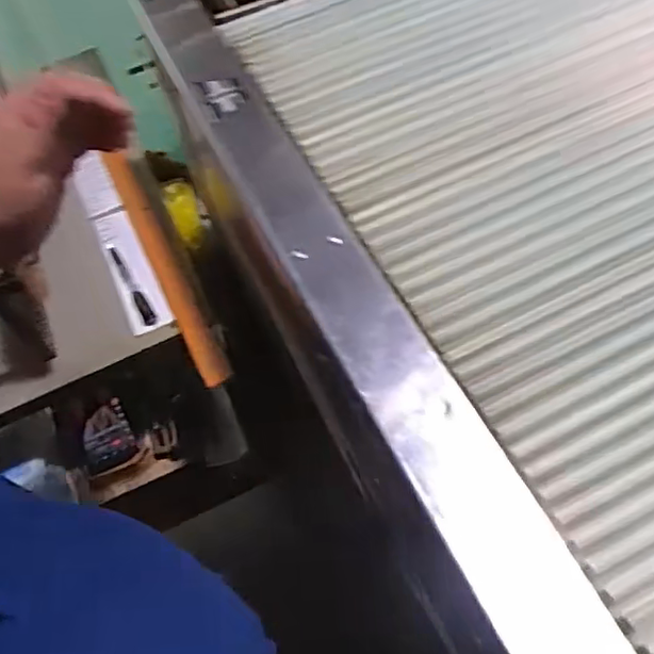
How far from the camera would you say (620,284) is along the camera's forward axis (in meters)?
0.48

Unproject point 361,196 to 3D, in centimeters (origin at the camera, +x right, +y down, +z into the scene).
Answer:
(2.8, -10.7, 54.8)

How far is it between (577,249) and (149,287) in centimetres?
53.8

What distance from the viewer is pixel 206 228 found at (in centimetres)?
119.5

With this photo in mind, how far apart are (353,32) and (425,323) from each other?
35.1cm

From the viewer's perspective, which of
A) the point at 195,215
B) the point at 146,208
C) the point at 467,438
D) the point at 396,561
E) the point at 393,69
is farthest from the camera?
the point at 396,561

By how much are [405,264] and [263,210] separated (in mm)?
135

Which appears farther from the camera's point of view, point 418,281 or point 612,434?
point 418,281

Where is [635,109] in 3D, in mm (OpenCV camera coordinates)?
(262, -185, 570)

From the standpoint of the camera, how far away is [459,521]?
0.40m

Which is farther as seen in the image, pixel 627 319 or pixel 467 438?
pixel 627 319

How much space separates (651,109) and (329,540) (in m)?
1.04

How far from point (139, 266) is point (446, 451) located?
581 mm

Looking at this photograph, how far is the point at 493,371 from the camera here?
45.3 centimetres

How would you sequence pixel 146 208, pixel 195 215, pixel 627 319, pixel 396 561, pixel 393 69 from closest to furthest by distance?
pixel 627 319
pixel 393 69
pixel 146 208
pixel 195 215
pixel 396 561

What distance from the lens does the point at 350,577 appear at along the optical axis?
1.36 meters

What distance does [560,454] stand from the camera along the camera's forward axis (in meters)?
0.42

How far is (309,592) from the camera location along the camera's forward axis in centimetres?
136.6

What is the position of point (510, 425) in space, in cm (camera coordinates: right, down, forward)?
(11.8, 6.3, 43.2)

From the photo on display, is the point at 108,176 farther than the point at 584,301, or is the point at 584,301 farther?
the point at 108,176

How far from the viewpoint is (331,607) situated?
1.36 metres

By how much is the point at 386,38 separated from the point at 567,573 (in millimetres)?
513

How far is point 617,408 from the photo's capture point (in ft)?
1.42
